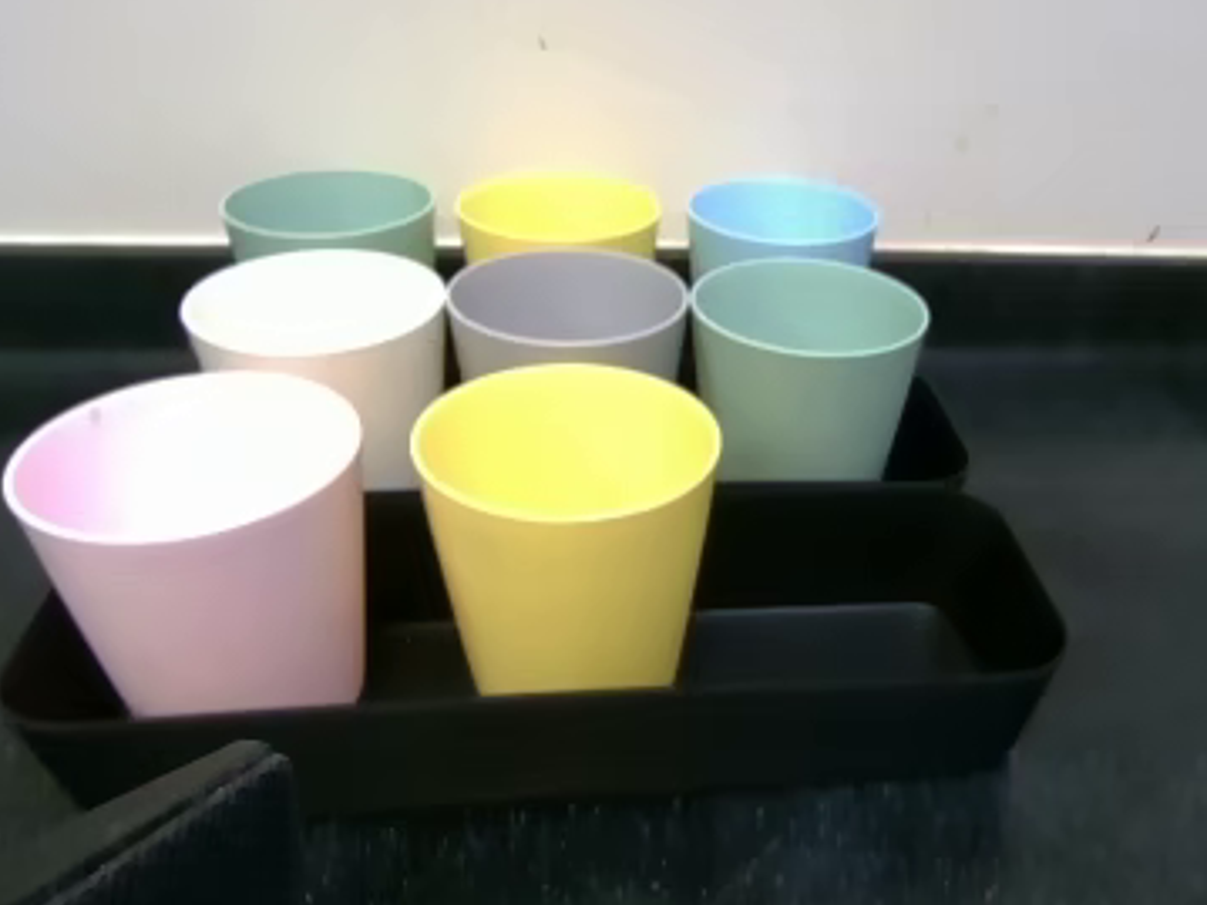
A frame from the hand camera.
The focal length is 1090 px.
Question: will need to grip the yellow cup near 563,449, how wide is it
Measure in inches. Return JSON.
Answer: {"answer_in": 2.4}

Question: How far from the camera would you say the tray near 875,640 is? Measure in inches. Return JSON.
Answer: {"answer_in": 13.3}

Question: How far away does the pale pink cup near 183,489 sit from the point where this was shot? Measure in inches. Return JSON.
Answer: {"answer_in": 10.8}

